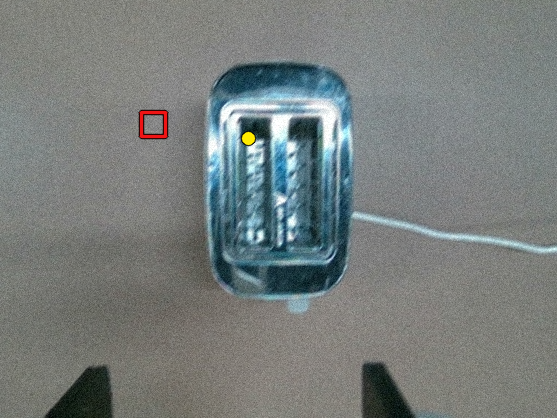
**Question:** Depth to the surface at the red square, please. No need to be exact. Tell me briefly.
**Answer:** Roughly 60 cm from the viewpoint.

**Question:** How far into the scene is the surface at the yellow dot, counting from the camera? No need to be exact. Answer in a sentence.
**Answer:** The surface at the yellow dot sits about 46 cm away.

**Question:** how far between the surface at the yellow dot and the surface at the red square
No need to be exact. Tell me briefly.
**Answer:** Roughly 20 cm in a straight line.

